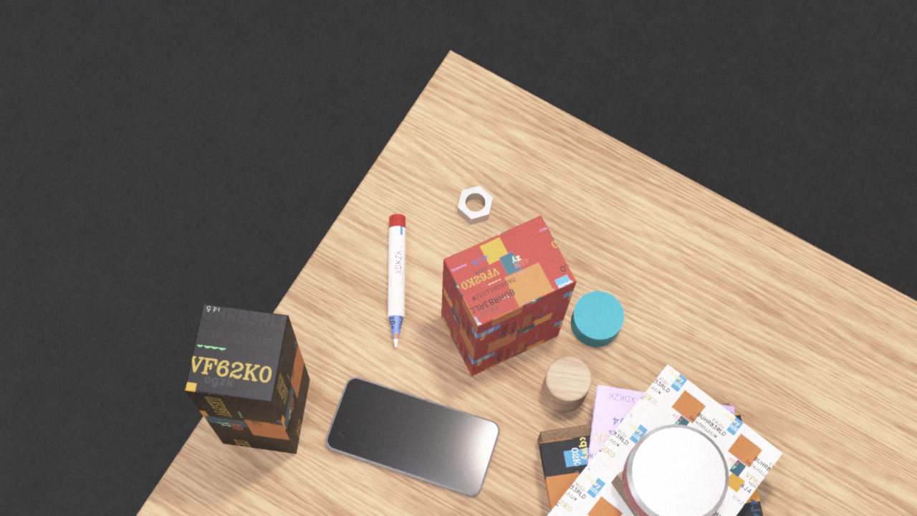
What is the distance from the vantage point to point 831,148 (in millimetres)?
2211

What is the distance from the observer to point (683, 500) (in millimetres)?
1067

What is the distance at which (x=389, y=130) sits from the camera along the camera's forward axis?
2202 mm

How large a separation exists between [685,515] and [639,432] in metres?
0.115

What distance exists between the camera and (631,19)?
228.6cm

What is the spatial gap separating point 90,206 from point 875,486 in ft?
4.554

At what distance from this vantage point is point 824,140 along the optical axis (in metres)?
2.216

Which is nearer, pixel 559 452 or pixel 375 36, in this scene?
pixel 559 452

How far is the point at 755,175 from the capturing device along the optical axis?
86.26 inches

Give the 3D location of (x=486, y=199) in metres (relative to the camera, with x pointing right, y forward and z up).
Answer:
(0.028, 1.306, 0.059)

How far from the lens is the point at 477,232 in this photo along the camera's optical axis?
1.312m

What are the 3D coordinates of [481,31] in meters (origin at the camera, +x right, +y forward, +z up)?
(0.039, 2.271, 0.397)

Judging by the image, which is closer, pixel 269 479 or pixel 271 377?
pixel 271 377

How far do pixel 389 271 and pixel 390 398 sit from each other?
0.127 meters

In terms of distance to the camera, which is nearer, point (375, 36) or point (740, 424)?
point (740, 424)

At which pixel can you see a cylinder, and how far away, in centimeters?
(597, 319), 125.5 centimeters

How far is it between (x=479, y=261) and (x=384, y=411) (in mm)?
206

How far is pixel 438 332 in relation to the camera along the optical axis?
1275 mm
